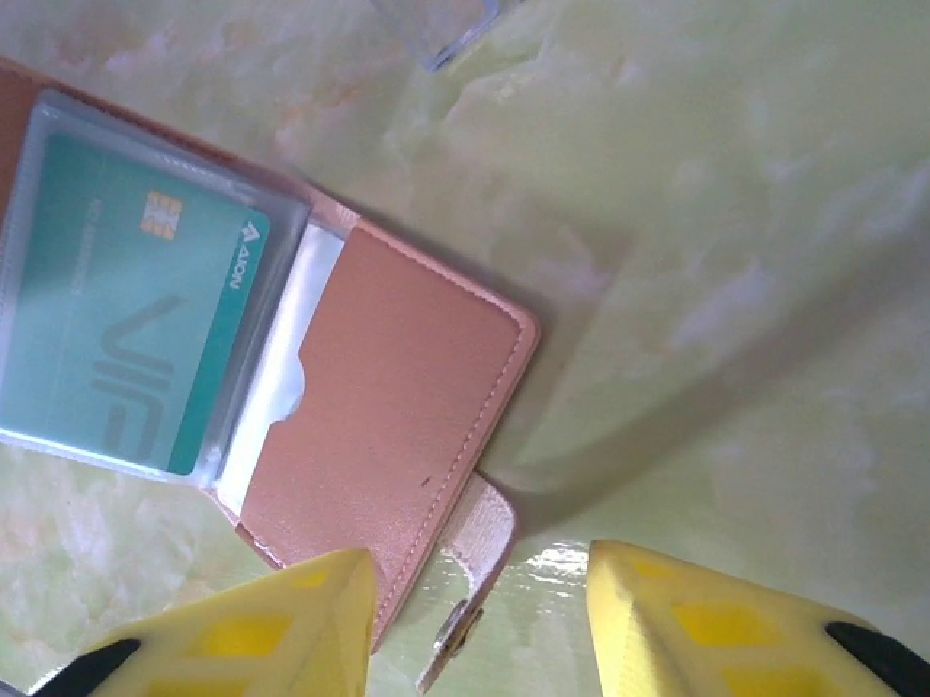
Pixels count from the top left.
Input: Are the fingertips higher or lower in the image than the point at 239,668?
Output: higher
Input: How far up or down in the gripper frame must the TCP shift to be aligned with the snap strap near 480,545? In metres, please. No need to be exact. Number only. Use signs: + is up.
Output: -0.03
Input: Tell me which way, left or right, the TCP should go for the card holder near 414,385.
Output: left
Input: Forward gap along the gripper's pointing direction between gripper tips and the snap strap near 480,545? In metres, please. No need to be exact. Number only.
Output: 0.04
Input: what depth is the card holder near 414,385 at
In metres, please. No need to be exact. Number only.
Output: 0.15
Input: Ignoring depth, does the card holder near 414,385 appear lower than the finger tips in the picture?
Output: no
